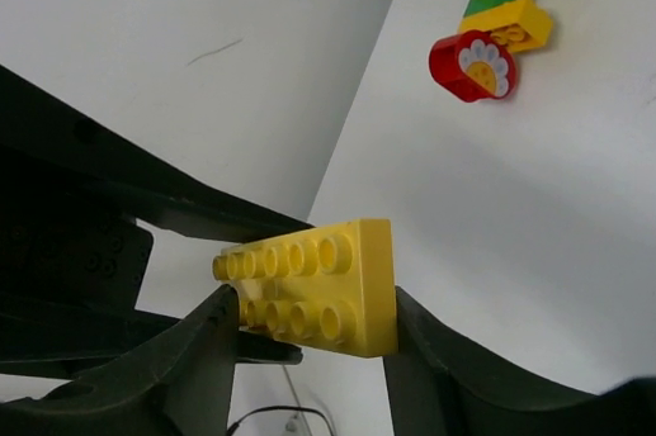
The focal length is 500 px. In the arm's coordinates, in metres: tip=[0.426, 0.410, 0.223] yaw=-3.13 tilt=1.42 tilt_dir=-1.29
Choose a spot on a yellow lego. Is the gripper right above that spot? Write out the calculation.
Yellow lego: at (314, 287)
Spot straight below the gripper: (309, 295)
Error right in the image ≈ 0.015 m
Error up in the image ≈ -0.002 m
Image right, in the arm's axes = (cos(yaw), sin(yaw)) = (cos(-3.13), sin(-3.13)) = (-1.000, -0.012)
Image up, in the arm's axes = (-sin(yaw), cos(yaw)) = (0.012, -1.000)
Move = error right × image right + error up × image up = 0.015 × (-1.000, -0.012) + (-0.002) × (0.012, -1.000) = (-0.015, 0.002) m
Goal = tip + move = (0.426, 0.410) + (-0.015, 0.002) = (0.411, 0.412) m
Length of the move = √((-0.015)² + 0.002²) = 0.015 m
Lined up (within 0.02 m)? 0.015 < 0.02, so yes
